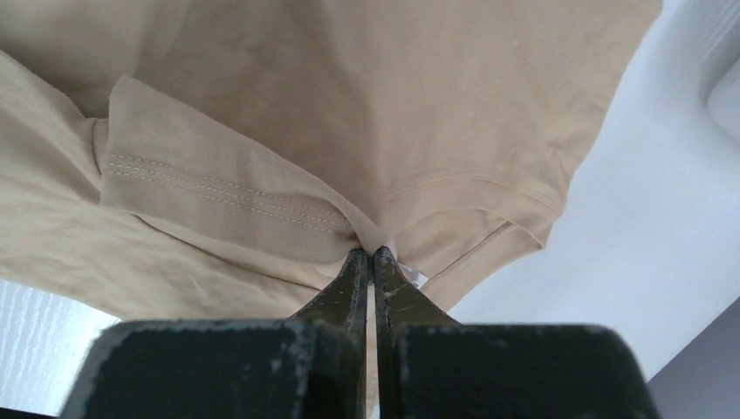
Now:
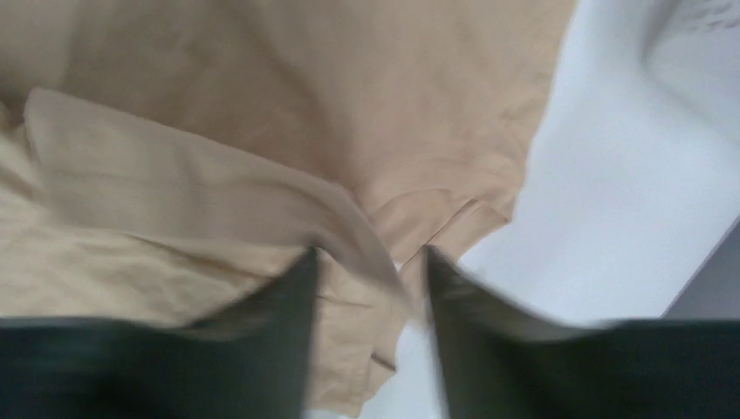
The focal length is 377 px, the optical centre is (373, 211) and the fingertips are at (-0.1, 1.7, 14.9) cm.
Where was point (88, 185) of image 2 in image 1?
[149, 171]
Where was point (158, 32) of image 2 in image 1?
[225, 32]
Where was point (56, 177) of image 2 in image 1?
[123, 160]
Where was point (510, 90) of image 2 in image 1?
[562, 119]
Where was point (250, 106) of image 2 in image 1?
[304, 112]
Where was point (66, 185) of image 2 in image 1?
[130, 168]
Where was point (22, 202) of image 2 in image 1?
[70, 196]
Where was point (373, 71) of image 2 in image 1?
[428, 88]
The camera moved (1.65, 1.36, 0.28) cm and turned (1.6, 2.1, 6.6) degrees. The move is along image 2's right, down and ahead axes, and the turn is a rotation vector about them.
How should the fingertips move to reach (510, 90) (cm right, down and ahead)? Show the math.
Match in image 1: (562, 119)
Lens distortion: small
Corrected for the turn = (562, 119) rotated by (-1.6, -2.1, -6.6) degrees = (533, 112)
Parallax in x = 533 - 510 = 23 px
Pixels from centre = 533 - 373 = 160 px
Depth = (focal length * move right - pixels from centre * move ahead) / parallax = (377 * 1.65 - 160 * 0.28) / 23 = (622.05 - 44.8) / 23 = 577.25 / 23 = 25.1 cm
Right of the camera ~ 9.3 cm
Down from the camera ~ -8.1 cm
From the fingertips = (right, down, depth) - fingertips = (9.3, -8.1, 25.1) - (-0.1, 1.7, 14.9) = (9.4, -9.8, 10.2) cm
Would closing now pinch that exact spot? no
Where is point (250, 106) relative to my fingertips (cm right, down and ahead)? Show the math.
Match in image 1: (304, 112)
Lens distortion: small
Corrected for the turn = (304, 112) rotated by (-1.6, -2.1, -6.6) degrees = (280, 132)
Parallax in x = 280 - 250 = 30 px
Pixels from centre = 280 - 373 = -93 px
Depth = (focal length * move right - pixels from centre * move ahead) / parallax = (377 * 1.65 - (-93) * 0.28) / 30 = (622.05 - (-26.04)) / 30 = 648.09 / 30 = 21.6 cm
Right of the camera = (x - centre x) * depth / focal length = (250 - 373) * 21.6 / 377 = -7.0 cm
Down from the camera = (y - centre y) * depth / focal length = (106 - 211) * 21.6 / 377 = -6.0 cm
From the fingertips = (right, down, depth) - fingertips = (-7.0, -6.0, 21.6) - (-0.1, 1.7, 14.9) = (-6.9, -7.7, 6.7) cm
Would closing now pinch that exact spot? no
